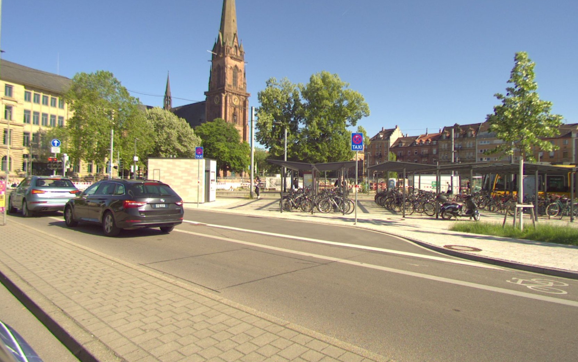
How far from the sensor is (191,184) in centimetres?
2213

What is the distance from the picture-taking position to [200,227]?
11500 mm

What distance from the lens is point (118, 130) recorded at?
63.6 m

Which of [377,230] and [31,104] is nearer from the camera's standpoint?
[377,230]

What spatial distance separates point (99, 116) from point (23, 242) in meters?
64.8

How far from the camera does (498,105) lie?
12.3 m

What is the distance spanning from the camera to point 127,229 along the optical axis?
8655 mm

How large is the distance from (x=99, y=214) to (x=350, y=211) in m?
10.9

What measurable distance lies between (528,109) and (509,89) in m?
0.89

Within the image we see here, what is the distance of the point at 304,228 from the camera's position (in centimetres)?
1140

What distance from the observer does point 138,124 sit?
2532 inches

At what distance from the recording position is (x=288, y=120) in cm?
6180

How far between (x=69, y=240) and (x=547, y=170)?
65.6 feet

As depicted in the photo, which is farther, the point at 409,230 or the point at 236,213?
the point at 236,213

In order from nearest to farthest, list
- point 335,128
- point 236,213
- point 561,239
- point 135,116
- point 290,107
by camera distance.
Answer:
1. point 561,239
2. point 236,213
3. point 335,128
4. point 135,116
5. point 290,107

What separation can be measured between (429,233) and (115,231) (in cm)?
891

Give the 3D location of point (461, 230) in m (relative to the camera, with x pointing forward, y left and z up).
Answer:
(12.00, -5.94, -1.64)

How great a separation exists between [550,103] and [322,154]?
46867 millimetres

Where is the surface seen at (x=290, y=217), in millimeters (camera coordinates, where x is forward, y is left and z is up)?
(14868, -84, -1502)

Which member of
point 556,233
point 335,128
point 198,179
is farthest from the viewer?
point 335,128

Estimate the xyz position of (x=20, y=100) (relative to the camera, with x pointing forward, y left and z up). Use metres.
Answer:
(66.84, 52.08, 15.14)

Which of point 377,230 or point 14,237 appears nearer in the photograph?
point 14,237

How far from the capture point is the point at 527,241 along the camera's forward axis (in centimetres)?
968
